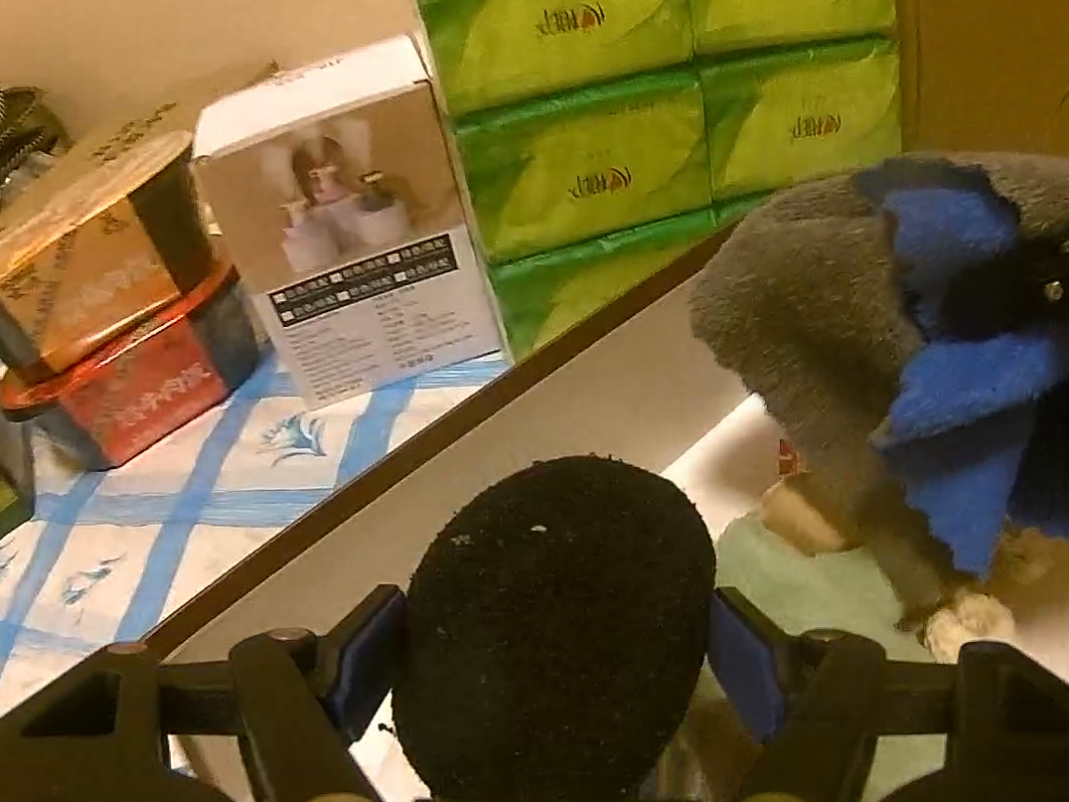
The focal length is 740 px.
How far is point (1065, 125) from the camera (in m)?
0.352
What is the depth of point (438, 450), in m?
0.259
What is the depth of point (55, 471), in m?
0.464
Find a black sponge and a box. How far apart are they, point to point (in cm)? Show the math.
Black sponge: at (557, 605), depth ≈ 14.0 cm
Box: at (326, 179), depth ≈ 36.3 cm
Offset in the image plane ≈ 20.3 cm
Depth offset = 36.3 - 14.0 = 22.3 cm
Total distance = sqrt(offset in the image plane^2 + depth offset^2) = sqrt(20.3^2 + 22.3^2) = 30.2 cm
